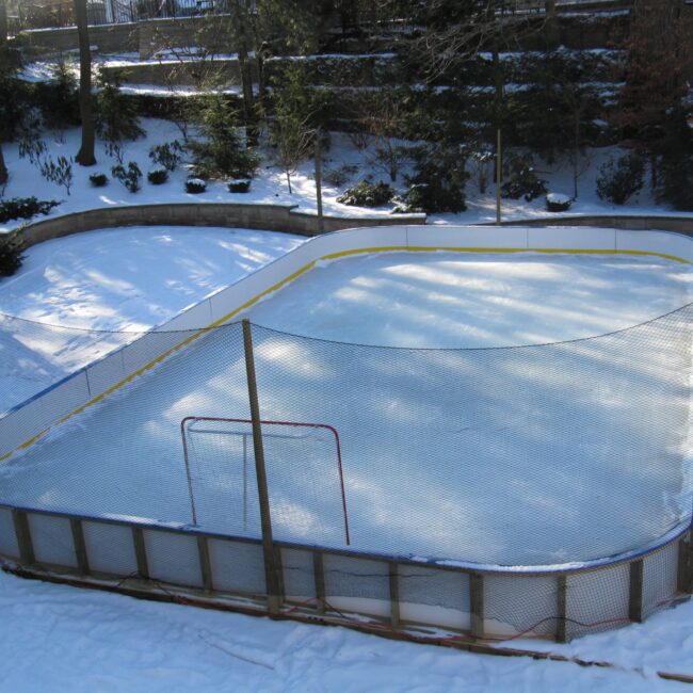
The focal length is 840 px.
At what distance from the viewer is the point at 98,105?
21.9 metres

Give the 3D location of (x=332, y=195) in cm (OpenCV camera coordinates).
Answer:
(-33, -349, 1947)

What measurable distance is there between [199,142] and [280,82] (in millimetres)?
2787

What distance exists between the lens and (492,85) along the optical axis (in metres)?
21.0

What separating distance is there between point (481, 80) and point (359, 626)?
698 inches

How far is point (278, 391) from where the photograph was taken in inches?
276

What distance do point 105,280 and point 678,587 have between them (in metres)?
10.7

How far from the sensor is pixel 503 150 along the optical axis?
20.4 metres

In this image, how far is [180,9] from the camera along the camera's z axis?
2652 cm

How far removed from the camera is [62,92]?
22.0 meters

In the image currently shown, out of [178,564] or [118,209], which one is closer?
[178,564]

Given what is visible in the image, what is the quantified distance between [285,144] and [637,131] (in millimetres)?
8356

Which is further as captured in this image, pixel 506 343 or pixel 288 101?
pixel 288 101

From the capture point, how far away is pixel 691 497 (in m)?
6.10

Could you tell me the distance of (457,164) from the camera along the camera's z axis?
19.6 metres

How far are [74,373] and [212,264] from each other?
275 inches

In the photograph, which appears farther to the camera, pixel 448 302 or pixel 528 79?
pixel 528 79

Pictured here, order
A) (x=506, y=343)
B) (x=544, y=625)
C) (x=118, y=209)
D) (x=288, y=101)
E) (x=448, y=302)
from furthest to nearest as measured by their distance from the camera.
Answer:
(x=288, y=101), (x=118, y=209), (x=448, y=302), (x=506, y=343), (x=544, y=625)

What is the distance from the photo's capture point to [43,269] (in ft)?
47.8

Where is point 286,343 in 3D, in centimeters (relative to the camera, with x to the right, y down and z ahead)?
(-55, -2, 776)

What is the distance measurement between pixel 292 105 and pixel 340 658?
18203 mm

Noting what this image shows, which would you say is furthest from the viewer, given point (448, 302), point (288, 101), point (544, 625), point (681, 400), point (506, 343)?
point (288, 101)

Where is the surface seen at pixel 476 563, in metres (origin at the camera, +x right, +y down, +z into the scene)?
(0.81, 1.36, 5.27)
